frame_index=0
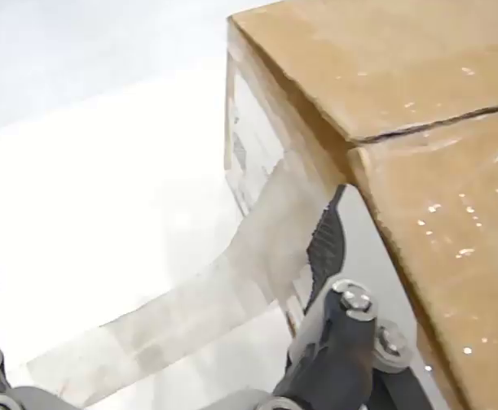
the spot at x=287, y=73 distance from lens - 18.7 cm.
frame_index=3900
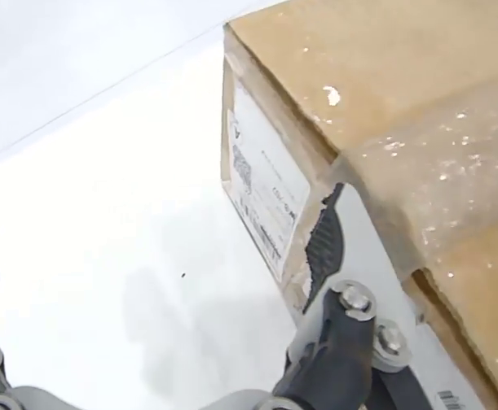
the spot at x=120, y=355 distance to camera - 27.2 cm.
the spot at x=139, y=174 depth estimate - 33.7 cm.
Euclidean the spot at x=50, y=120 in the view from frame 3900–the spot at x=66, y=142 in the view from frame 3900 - 94.5 cm.
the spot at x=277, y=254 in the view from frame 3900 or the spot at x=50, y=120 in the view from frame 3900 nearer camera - The spot at x=277, y=254 in the view from frame 3900.
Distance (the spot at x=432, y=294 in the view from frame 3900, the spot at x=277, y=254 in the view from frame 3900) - 13.5 cm.
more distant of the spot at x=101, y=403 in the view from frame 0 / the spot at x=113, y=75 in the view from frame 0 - The spot at x=113, y=75 in the view from frame 0.
